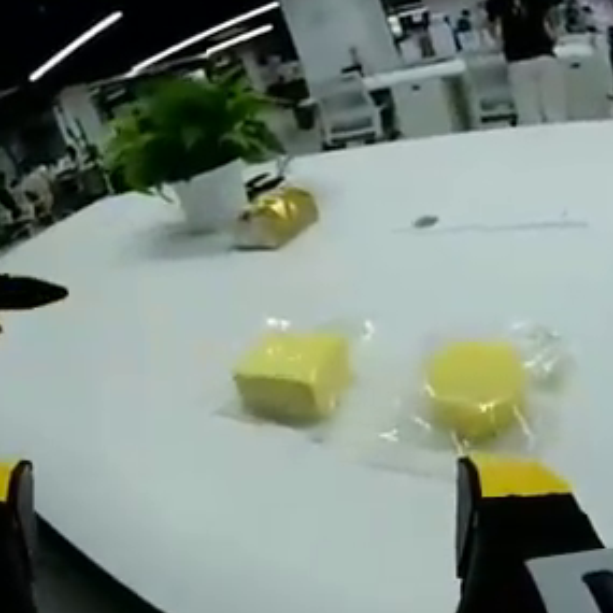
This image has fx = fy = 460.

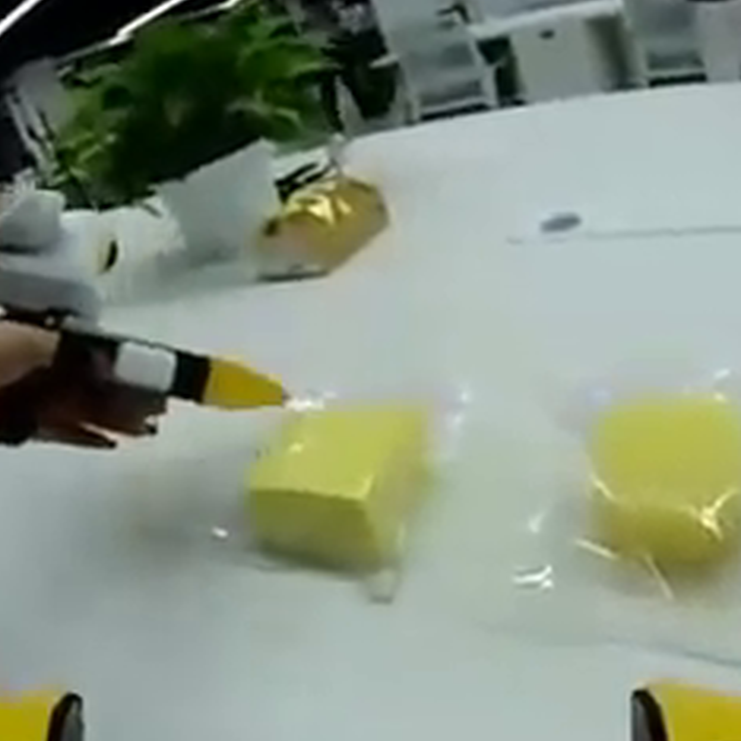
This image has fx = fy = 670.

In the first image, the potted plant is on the left.
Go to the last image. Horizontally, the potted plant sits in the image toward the left.
